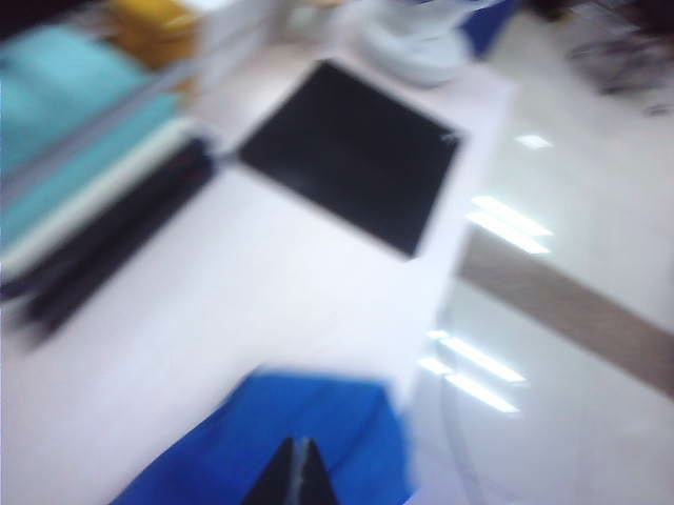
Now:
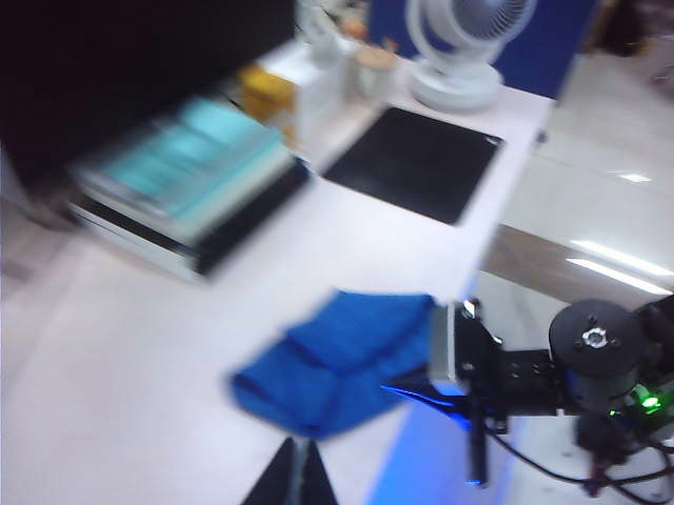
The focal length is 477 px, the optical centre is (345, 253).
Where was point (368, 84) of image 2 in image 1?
[302, 22]
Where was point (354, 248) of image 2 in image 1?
[269, 287]
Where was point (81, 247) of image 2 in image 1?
out of view
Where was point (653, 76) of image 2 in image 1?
[573, 50]
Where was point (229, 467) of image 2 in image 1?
out of view
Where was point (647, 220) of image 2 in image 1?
[547, 203]
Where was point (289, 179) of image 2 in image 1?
[178, 169]
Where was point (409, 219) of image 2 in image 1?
[345, 242]
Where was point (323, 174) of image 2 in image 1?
[231, 154]
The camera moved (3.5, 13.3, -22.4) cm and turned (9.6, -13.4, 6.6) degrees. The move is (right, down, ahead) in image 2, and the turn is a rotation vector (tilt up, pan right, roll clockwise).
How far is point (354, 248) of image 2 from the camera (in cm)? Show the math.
In image 1: (269, 287)
Lens distortion: small
Without the rotation = (269, 287) rotated by (-9.6, 13.4, -6.6) degrees = (390, 371)
Disparity in y = 371 - 248 = 123 px
Pixels from centre = 371 - 253 = 118 px
Depth = (focal length * move down - pixels from centre * move ahead) / disparity = (477 * 13.3 - 118 * (-22.4)) / 123 = (6344.1 - (-2643.2)) / 123 = 8987.3 / 123 = 73.1 cm
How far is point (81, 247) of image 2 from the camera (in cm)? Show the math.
In image 1: out of view, so can't triangulate
Estimated depth ≈ 69.1 cm
